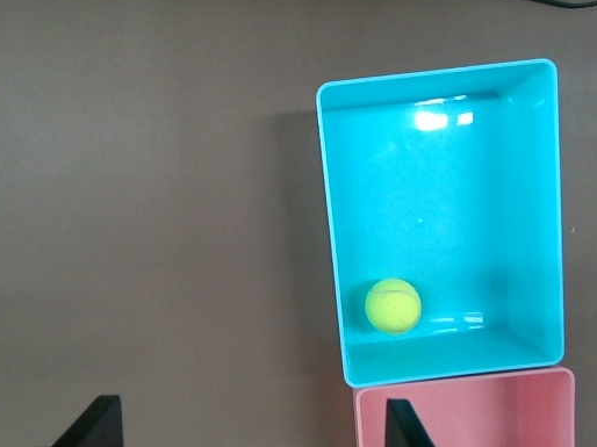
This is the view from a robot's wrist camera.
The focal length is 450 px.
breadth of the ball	6.3 centimeters.
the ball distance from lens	51.0 centimeters.
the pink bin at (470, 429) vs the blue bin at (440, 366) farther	The pink bin.
